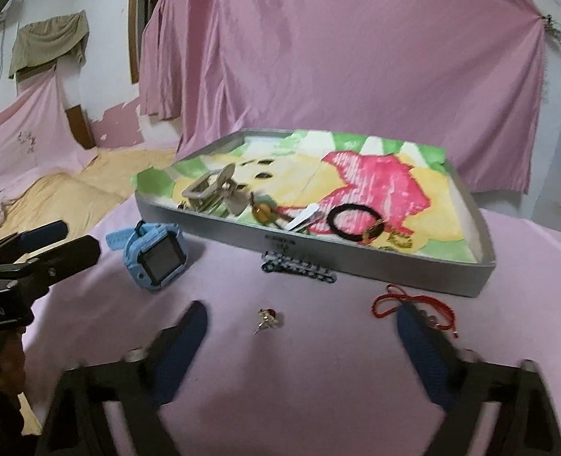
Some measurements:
Would you say the spot at pixel (421,188) lies more than 50 centimeters from where the camera is?

No.

The spot at pixel (355,376) or the spot at pixel (332,188): which one is nearer the camera?

The spot at pixel (355,376).

What's the range from the camera to the spot at pixel (122,128), in cm?

163.3 centimeters.

Now find how far the spot at pixel (259,267) is from the spot at pixel (355,376). [cm]

10.9 centimeters.

